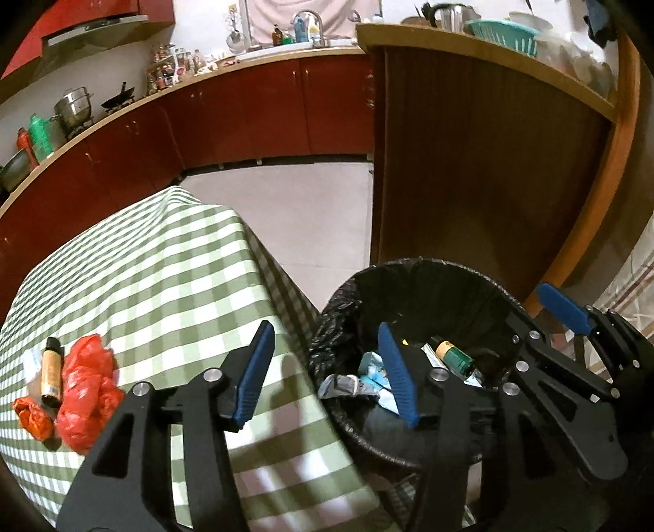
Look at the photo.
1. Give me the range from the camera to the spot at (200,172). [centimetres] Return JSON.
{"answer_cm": 175}
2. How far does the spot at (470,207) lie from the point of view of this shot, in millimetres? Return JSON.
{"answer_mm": 468}
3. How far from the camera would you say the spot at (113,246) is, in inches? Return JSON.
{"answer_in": 10}
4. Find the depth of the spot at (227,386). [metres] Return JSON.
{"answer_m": 0.07}
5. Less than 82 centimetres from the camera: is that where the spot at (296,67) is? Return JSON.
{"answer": false}
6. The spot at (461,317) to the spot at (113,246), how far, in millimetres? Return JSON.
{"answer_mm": 472}
